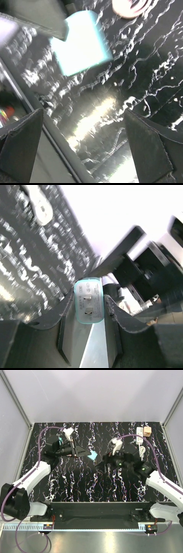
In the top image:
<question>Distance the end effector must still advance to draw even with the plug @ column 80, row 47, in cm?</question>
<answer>2.3</answer>
